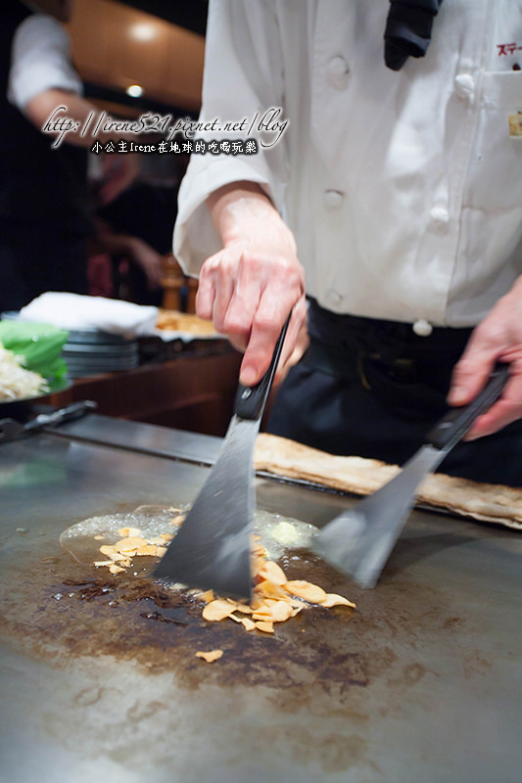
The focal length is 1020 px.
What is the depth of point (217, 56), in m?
1.041
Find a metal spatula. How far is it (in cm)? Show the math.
Pixel: (224, 504)
Edge pixels: (201, 586), (289, 316)
Size in pixels = √((289 − 201)² + (586 − 316)²) = 284 px
Physical size ≈ 22.5 cm
Distance from the camera = focal length × physical size ÷ size in pixels = 1020 × 22.5 ÷ 284 = 80.8 cm
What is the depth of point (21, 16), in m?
1.844
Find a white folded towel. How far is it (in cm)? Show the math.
Pixel: (91, 313)
Edge pixels: (23, 307), (156, 320)
Size in pixels = √((156 − 23)² + (320 − 307)²) = 134 px
Physical size ≈ 20.9 cm
Distance from the camera = focal length × physical size ÷ size in pixels = 1020 × 20.9 ÷ 134 = 159.1 cm
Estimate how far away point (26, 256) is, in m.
2.022
